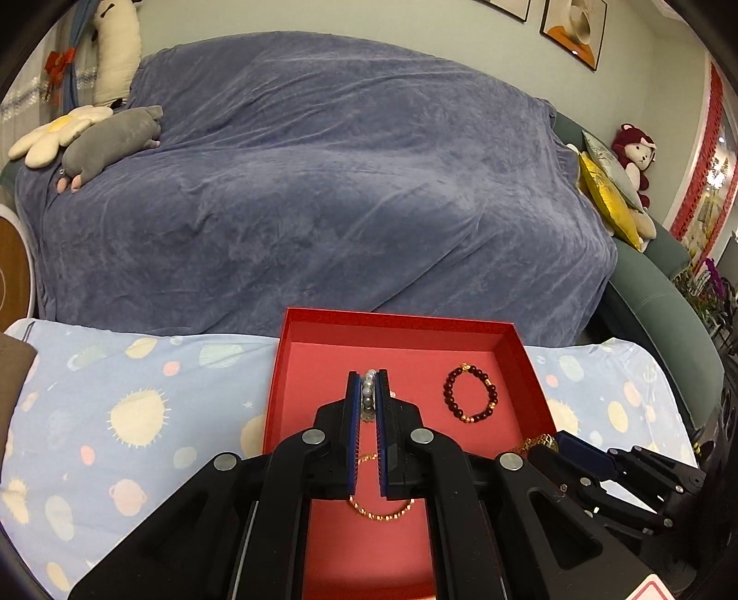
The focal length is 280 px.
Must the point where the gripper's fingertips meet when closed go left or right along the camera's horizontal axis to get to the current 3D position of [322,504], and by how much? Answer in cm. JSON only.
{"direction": "left", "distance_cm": 3.6}

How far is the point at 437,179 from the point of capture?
74.3 cm

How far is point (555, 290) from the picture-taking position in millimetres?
804

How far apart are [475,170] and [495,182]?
0.08 metres

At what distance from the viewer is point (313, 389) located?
252mm

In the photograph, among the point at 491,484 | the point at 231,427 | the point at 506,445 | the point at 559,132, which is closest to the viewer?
the point at 491,484

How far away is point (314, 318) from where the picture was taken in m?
0.26

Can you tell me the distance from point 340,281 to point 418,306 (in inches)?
8.49

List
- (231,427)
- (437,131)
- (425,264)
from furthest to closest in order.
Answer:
(437,131) → (425,264) → (231,427)

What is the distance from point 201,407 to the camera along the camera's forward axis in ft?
0.70

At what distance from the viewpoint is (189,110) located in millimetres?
751

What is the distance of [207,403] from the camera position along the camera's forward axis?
21.7cm

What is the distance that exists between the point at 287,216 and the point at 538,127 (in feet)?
4.14

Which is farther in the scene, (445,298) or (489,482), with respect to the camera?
(445,298)

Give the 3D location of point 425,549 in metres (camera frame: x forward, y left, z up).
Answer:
(0.163, -0.043, -0.186)

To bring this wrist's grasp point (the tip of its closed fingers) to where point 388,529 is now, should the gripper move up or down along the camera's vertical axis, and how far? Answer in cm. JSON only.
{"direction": "down", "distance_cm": 13.4}

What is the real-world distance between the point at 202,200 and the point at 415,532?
0.72 m

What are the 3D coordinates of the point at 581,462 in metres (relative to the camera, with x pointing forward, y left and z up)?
(0.127, -0.136, -0.098)

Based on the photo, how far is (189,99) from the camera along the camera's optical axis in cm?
74.0

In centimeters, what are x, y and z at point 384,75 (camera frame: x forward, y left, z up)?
(80.0, -5.1, 87.7)

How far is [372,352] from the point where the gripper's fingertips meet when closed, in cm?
16.3

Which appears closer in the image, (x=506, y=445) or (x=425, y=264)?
(x=506, y=445)

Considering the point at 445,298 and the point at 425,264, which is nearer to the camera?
the point at 425,264

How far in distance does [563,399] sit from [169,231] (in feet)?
2.76

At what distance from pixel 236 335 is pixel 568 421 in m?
0.40

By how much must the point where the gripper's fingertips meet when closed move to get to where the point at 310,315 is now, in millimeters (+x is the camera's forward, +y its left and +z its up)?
(130, 55, 31)

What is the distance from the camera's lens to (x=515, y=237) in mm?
711
